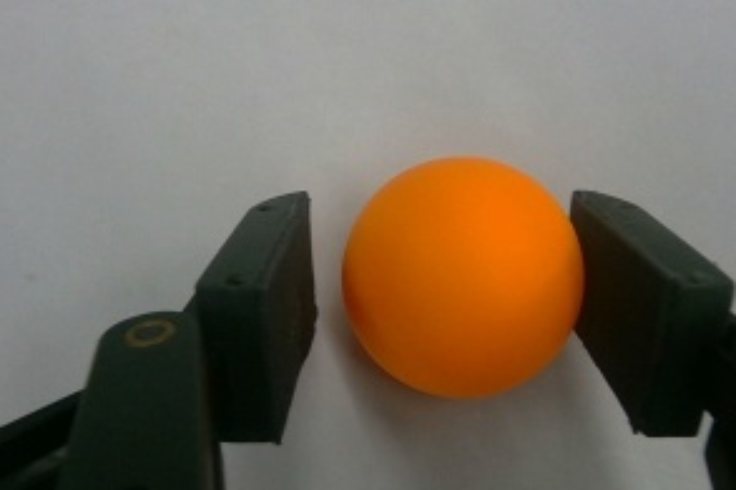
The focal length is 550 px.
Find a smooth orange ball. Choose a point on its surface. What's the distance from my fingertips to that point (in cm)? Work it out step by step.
Where the fingertips would meet: at (444, 277), depth ~ 11.2 cm
Smooth orange ball: at (463, 260), depth ~ 7.7 cm
Ahead = object depth - fingertip depth = 7.7 - 11.2 = -3.5 cm
Right of the fingertips ~ 0.0 cm
Down from the fingertips ~ -0.5 cm
Total distance = sqrt(ahead**2 + right**2 + down**2) = sqrt((-3.5)**2 + 0.0**2 + (-0.5)**2) = 3.5 cm
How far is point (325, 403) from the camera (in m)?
0.11
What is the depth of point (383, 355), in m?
0.08
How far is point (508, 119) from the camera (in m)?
0.12
